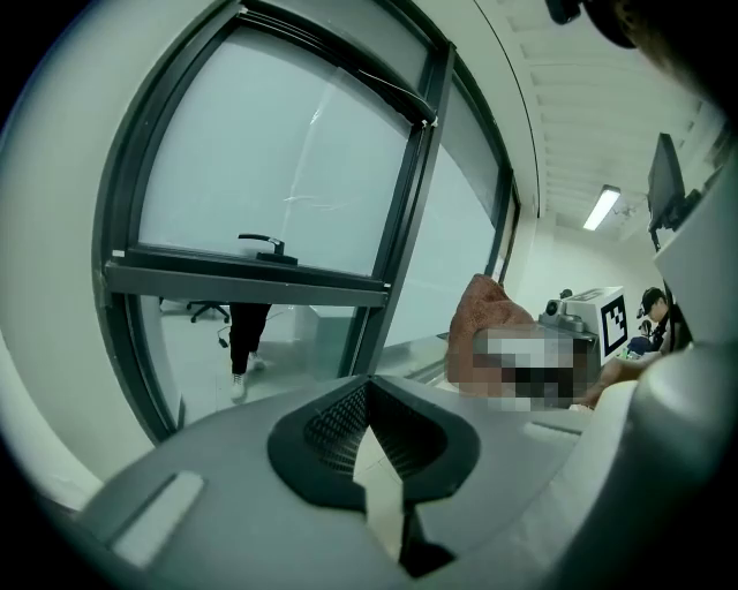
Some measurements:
* **the cloth distance to camera (mm):** 155
* **Euclidean distance pixel (300, 205) to pixel (525, 259) (mm):** 3284
